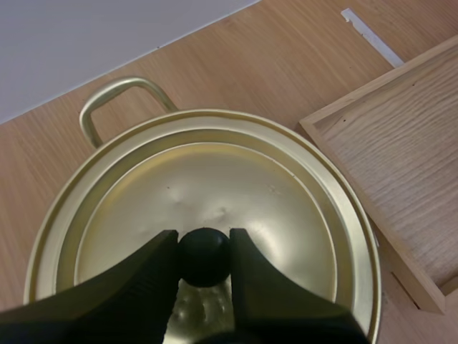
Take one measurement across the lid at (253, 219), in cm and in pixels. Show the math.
Actual size ≈ 16.9 cm
Endpoints: (57, 198), (371, 233)
Apparent size = √((371 − 57)² + (233 − 198)²) = 316 px
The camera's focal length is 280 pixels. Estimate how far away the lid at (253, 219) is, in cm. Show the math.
Depth = focal length × actual size / apparent size = 280 × 16.9 / 316 = 15.0 cm
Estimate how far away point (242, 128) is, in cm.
16.5
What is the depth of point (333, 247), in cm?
14.6
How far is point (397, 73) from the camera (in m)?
0.235
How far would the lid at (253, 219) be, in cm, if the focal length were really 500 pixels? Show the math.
Depth = focal length × actual size / apparent size = 500 × 16.9 / 316 = 26.7 cm
